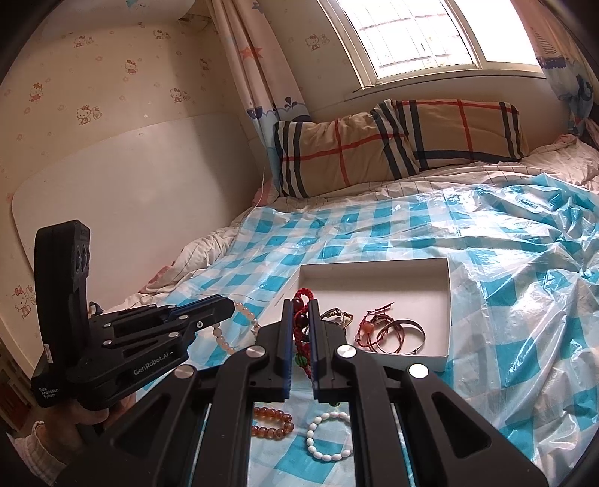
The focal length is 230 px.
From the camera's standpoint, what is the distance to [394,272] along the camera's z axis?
378 millimetres

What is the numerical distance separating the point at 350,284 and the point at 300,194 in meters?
0.75

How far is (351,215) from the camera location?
76.0cm

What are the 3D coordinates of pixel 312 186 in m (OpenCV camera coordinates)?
(0.053, -0.296, 1.024)

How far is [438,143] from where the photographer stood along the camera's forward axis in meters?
0.74

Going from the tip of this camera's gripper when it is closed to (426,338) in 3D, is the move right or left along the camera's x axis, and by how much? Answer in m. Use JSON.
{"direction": "right", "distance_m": 0.165}

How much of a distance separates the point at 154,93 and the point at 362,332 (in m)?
1.30

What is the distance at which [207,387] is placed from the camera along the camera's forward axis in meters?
0.06

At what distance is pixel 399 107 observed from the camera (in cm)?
80.4

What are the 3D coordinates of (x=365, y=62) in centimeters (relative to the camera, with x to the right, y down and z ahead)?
(35.0, -102.5, 90.2)

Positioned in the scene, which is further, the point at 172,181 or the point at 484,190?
the point at 172,181

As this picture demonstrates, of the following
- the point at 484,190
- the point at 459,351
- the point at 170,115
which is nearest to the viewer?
the point at 459,351

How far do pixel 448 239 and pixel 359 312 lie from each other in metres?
0.25

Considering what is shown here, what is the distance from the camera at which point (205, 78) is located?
40.75 inches

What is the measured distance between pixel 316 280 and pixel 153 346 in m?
0.38

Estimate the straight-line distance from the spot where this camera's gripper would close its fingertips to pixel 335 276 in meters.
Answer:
0.32

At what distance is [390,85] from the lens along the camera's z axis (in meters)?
0.82

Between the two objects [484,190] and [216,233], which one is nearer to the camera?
[484,190]

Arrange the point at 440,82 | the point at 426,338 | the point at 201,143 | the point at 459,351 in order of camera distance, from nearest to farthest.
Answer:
1. the point at 459,351
2. the point at 426,338
3. the point at 440,82
4. the point at 201,143

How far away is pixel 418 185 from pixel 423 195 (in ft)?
0.26

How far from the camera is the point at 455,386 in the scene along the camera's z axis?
0.17 meters

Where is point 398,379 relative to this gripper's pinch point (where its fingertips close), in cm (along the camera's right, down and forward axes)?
(3.3, 0.8, -6.3)

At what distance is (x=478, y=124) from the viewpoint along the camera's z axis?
624 millimetres

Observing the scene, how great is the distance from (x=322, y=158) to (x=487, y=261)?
2.672 feet

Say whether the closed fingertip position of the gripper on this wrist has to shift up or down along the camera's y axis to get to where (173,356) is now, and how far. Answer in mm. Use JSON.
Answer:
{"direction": "down", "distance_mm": 27}

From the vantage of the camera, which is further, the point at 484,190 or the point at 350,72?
the point at 350,72

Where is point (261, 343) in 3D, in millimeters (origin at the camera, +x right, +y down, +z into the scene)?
(-16, 38, 88)
